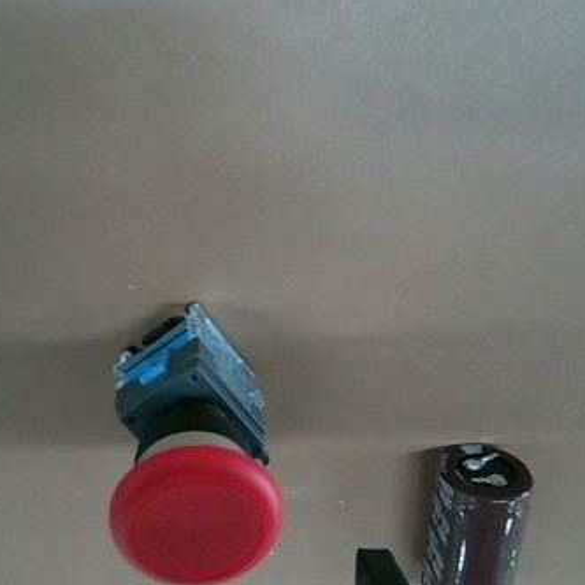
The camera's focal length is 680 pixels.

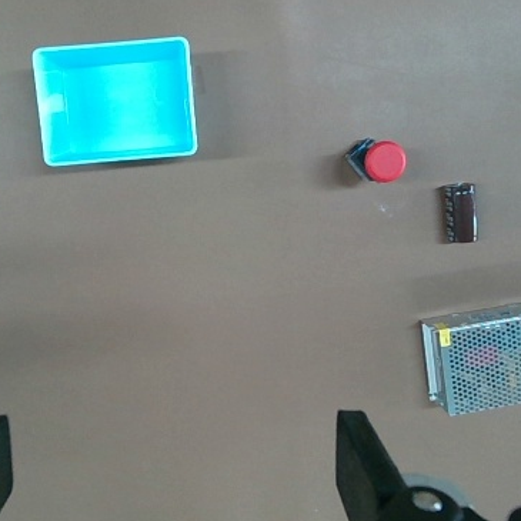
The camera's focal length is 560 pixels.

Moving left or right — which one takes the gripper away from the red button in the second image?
Left
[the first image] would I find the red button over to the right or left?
Left
